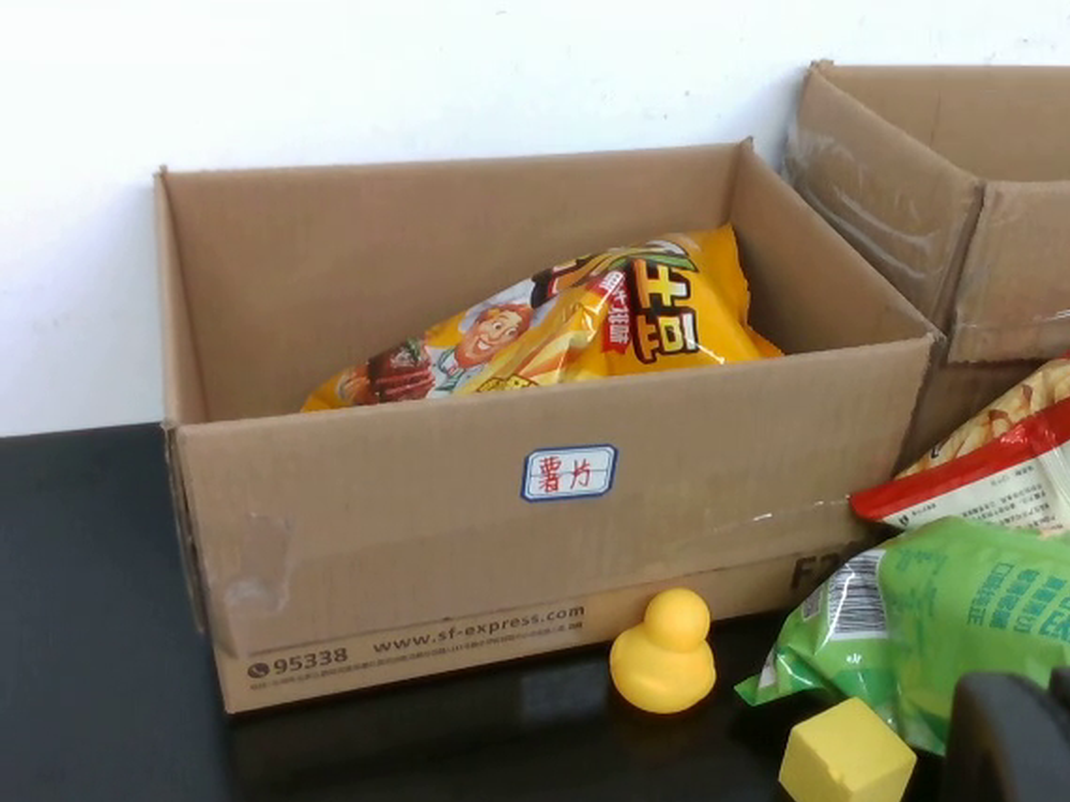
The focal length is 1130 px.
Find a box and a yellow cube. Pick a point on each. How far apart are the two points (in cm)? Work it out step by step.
Box: pixel (368, 549), depth ~ 44.8 cm
Yellow cube: pixel (845, 769), depth ~ 45.2 cm
Difference in the image plane ~ 20.8 cm
Depth difference = 45.2 - 44.8 = 0.4 cm
Straight-line distance = sqrt(difference in the image plane**2 + depth difference**2) = sqrt(20.8**2 + 0.4**2) = 20.8 cm
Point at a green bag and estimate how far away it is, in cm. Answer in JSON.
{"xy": [952, 600], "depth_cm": 45.2}
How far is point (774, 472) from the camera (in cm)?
50.1
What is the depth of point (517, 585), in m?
0.49
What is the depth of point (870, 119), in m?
0.57
